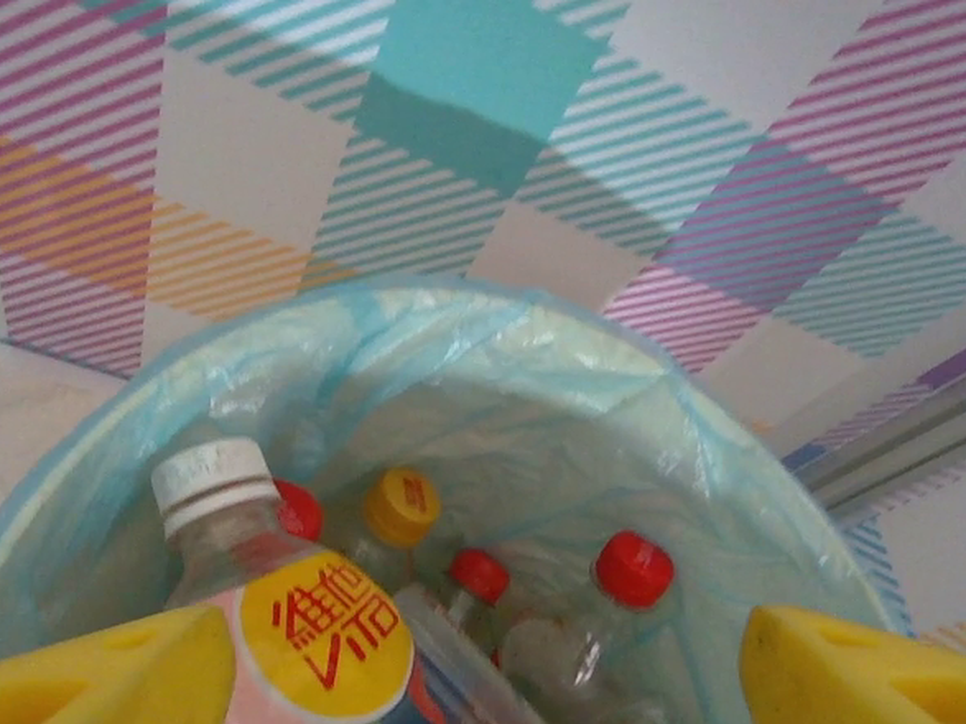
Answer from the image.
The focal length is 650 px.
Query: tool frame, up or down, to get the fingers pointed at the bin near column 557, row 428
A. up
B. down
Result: B
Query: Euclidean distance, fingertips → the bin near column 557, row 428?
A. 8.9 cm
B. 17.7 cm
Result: B
